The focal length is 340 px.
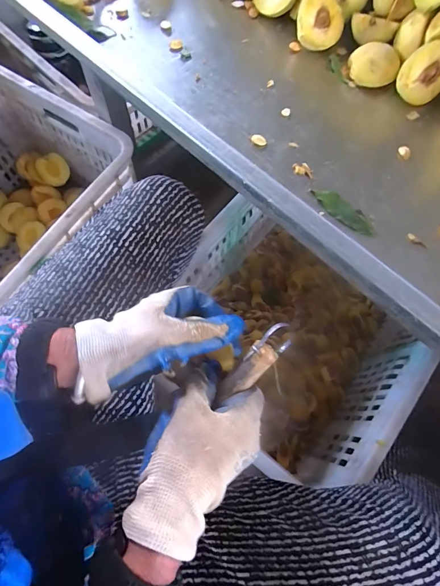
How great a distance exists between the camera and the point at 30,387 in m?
0.250

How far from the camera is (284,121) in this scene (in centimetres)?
41.8

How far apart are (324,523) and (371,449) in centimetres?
14.3

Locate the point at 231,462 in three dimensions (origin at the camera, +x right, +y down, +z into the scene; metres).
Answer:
(0.008, 0.121, 0.242)

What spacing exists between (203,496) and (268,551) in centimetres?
11.1

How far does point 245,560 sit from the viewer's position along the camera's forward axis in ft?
0.943

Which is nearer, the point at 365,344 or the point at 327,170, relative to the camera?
the point at 327,170

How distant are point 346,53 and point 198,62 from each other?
0.205 meters

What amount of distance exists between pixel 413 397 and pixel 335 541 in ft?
0.701

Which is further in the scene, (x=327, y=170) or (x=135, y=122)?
(x=135, y=122)

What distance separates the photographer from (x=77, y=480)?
30.9 cm

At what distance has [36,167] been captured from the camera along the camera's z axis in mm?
711

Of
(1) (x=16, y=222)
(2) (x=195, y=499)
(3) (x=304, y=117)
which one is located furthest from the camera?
(1) (x=16, y=222)

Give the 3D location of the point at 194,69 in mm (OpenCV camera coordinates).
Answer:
(-33, -288, 438)

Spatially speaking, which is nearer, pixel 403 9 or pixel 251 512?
pixel 251 512

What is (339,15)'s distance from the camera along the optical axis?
45.4cm

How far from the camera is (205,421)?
0.799 ft

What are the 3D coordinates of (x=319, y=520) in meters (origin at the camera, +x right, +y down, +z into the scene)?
(0.088, 0.202, 0.302)

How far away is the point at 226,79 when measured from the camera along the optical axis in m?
0.435

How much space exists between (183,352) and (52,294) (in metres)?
0.172

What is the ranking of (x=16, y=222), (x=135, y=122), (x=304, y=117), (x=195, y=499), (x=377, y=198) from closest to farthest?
(x=195, y=499) < (x=377, y=198) < (x=304, y=117) < (x=135, y=122) < (x=16, y=222)

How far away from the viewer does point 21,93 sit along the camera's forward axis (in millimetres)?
603

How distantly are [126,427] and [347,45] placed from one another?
0.555m
